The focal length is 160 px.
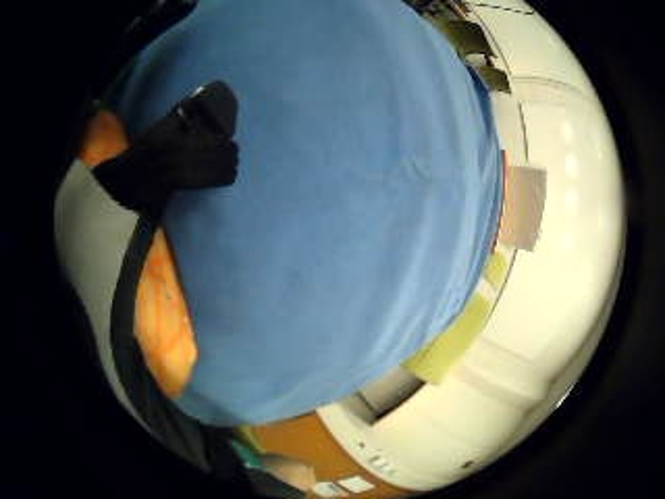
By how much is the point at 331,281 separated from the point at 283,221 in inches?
1.68

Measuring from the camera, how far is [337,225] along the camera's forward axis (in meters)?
0.078

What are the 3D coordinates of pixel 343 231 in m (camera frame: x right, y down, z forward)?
(0.003, -0.004, 0.081)

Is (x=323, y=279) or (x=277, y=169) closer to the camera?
(x=277, y=169)

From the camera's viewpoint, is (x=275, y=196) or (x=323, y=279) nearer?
(x=275, y=196)

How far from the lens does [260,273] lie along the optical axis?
0.067 m

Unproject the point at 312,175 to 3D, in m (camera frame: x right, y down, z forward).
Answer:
(-0.011, -0.028, 0.065)

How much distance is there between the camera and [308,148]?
6.1 cm

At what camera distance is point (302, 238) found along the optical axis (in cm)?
7.2

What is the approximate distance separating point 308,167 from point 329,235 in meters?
0.034

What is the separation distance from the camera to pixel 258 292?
6.9 centimetres

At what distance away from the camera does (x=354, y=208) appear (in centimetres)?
8.0

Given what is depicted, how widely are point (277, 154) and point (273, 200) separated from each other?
0.019 m

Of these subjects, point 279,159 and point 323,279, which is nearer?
point 279,159

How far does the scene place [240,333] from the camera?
69 mm

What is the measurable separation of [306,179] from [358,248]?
46 mm

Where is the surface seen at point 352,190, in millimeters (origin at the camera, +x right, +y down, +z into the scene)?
(7, -25, 76)

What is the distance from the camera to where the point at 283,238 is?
6.8cm

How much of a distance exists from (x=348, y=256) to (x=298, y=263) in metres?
0.028

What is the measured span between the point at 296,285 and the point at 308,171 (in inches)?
2.20

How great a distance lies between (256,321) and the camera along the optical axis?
0.236 feet
